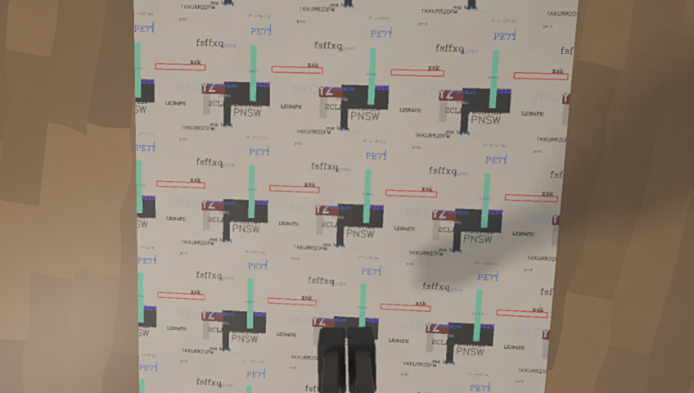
10 cm: is point column 487, row 124 farther than that from the camera? Write 1 for yes and 0 for no.
1

Looking at this photo, what's the depth of point column 512, row 58? In centimetres, please.
18.3

From where this photo was taken, how far away is point column 296, row 296? In centimetres, please.
19.9

Report the depth value at point column 439, row 47. In centimetres, please.
18.4

What depth does the camera see point column 480, row 318 at? In centimetres, please.
19.5

how far away is point column 659, row 162 from the camera in this shot
In centimetres, please.
18.4

Is point column 395, row 183 less than 33 cm away from where the picture was taken? Write 1 for yes and 0 for no.
1

How far off is point column 659, row 162 from point column 512, row 58? In centimetres, please.
8.5

